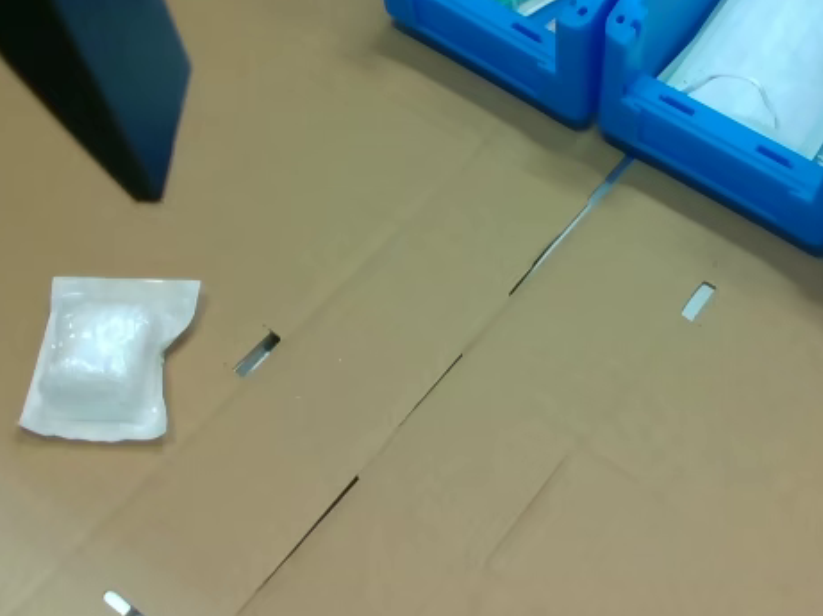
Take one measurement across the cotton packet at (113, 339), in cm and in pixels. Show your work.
Actual size ~ 8.0 cm
Endpoints: (89, 440), (128, 279)
Apparent size = sqrt((128 - 89)**2 + (440 - 279)**2) = 166 px
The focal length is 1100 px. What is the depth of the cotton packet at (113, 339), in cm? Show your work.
Distance = focal length * actual size / apparent size = 1100 * 8.0 / 166 = 53.0 cm
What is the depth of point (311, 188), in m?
0.617
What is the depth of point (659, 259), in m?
0.607
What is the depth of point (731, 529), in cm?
51.5
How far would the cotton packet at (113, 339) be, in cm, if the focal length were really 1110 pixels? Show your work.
Distance = focal length * actual size / apparent size = 1110 * 8.0 / 166 = 53.5 cm
